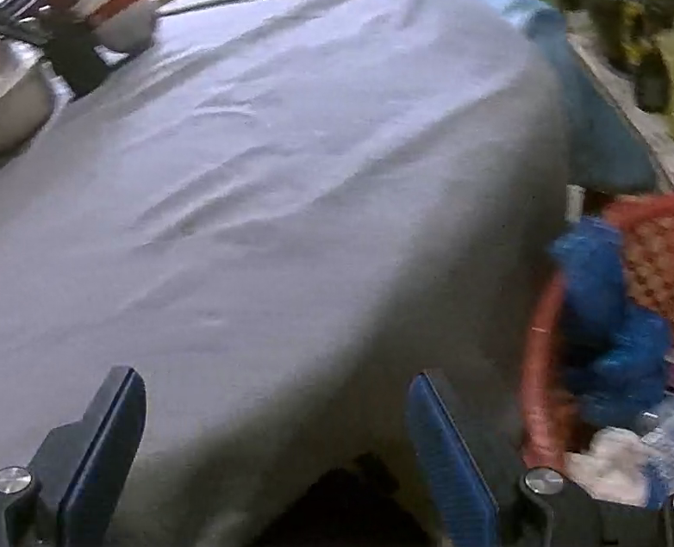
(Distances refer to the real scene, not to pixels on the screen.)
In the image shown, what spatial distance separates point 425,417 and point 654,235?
0.273 metres

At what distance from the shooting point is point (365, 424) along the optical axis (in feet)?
0.886

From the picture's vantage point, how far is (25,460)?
0.268m

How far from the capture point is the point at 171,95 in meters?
0.528

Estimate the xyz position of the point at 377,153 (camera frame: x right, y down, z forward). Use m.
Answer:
(0.026, -0.075, 0.329)

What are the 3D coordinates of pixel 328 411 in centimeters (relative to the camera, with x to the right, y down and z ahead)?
(-0.3, 6.7, 25.0)

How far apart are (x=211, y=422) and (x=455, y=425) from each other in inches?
6.99

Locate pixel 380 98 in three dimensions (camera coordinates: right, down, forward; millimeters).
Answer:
(34, -128, 375)

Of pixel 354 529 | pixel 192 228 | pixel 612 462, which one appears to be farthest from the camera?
pixel 192 228

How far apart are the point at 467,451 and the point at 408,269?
17.6 cm

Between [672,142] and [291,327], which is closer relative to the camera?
[291,327]

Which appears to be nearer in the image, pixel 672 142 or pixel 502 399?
pixel 502 399

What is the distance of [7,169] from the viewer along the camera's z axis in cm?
60.5

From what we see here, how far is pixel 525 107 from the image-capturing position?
306 millimetres

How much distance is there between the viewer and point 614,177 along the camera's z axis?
0.472 m

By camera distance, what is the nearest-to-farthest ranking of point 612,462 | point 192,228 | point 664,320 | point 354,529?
point 612,462 → point 664,320 → point 354,529 → point 192,228

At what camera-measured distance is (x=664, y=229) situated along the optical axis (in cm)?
29.8

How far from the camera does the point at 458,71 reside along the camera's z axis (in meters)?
0.354

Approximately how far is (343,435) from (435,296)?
0.085 m

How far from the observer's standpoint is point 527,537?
0.239 feet

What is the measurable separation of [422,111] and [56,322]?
0.296 metres

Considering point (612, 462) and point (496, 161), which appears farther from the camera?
point (496, 161)

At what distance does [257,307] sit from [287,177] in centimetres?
10.7
